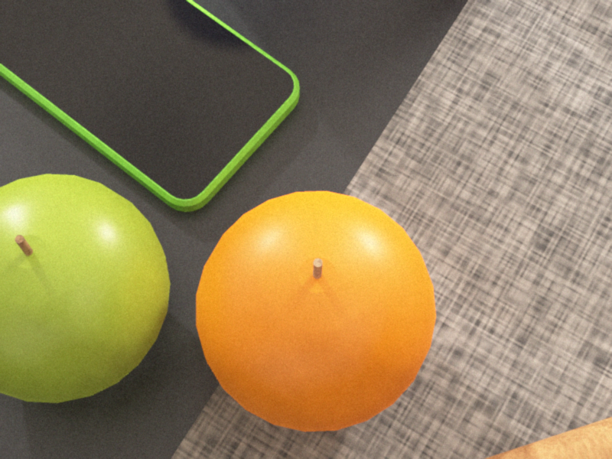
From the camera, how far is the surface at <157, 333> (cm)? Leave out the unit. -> 31.4
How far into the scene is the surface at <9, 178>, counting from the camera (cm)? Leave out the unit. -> 36.7
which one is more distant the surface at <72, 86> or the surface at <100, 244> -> surface at <72, 86>
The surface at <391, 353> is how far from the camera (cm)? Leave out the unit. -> 28.5
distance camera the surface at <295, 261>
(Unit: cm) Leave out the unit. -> 28.3
